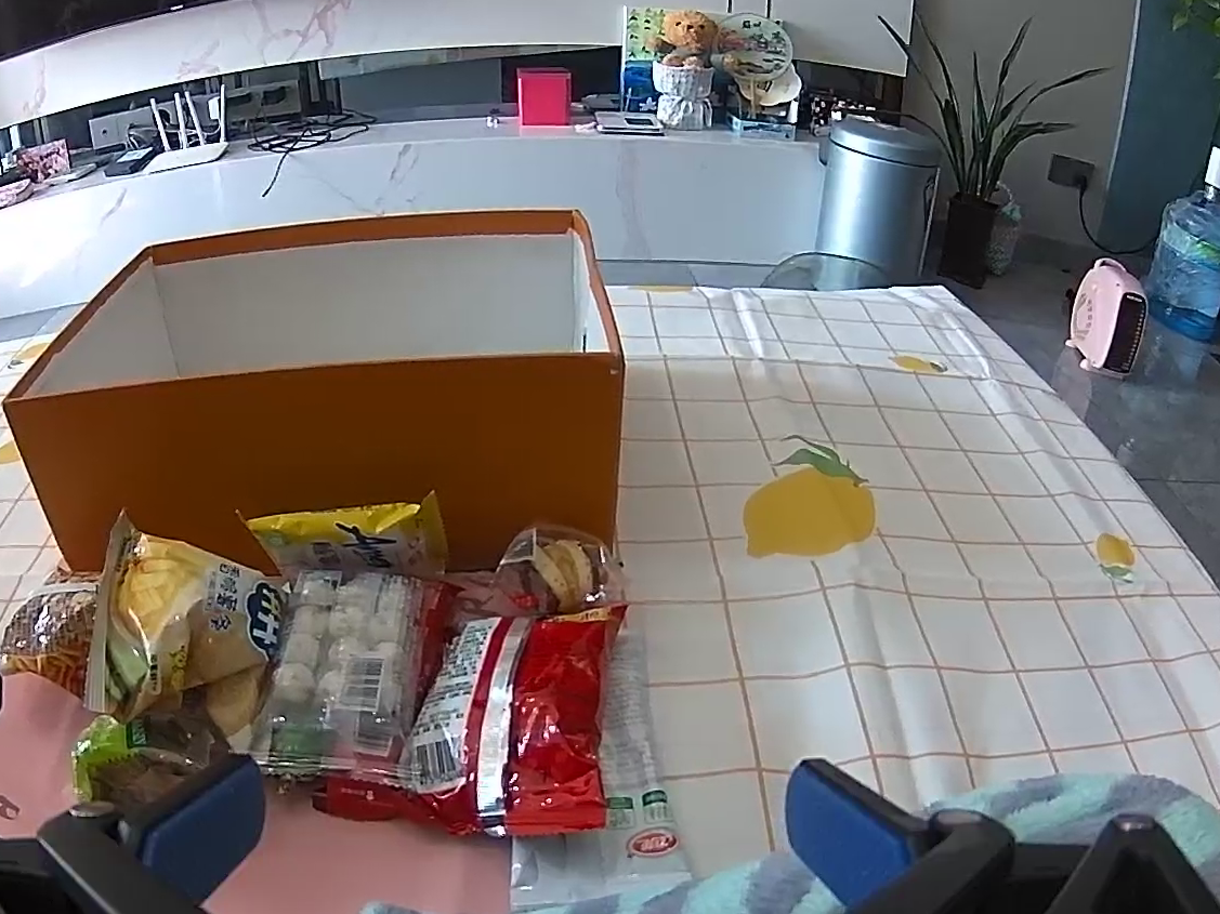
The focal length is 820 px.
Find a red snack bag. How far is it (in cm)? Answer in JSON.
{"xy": [500, 753], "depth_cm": 28.8}
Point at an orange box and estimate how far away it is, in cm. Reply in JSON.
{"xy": [188, 392], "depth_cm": 32.8}
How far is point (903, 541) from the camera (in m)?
0.419
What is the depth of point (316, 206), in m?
1.674
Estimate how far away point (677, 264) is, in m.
1.779
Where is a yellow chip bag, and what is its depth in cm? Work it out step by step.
Pixel: (398, 539)
Opposite edges: (270, 555), (443, 533)
Apparent size = √((443 - 270)² + (555 - 533)²) = 174 px
True size ≈ 7.9 cm
Depth = focal length × true size / apparent size = 820 × 7.9 / 174 = 37.2 cm
